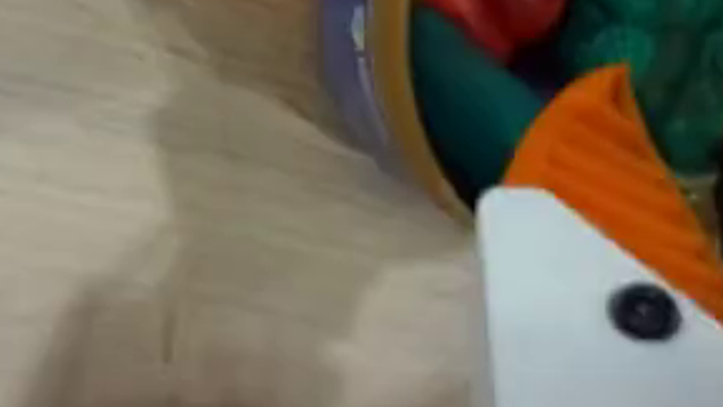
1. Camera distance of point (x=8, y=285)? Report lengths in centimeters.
It's roughly 27 centimetres from the lens.
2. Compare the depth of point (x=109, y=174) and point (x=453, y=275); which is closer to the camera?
Point (x=109, y=174) is nearer.
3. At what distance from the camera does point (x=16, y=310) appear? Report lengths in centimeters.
It's 27 centimetres away.
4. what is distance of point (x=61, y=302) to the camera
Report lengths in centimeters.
The depth is 28 centimetres.
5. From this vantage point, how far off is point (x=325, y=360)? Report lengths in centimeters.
31 centimetres or so.
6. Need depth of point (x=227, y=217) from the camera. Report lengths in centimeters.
I'd say 29 centimetres.
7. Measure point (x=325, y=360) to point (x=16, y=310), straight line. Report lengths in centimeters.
My estimate is 10 centimetres.
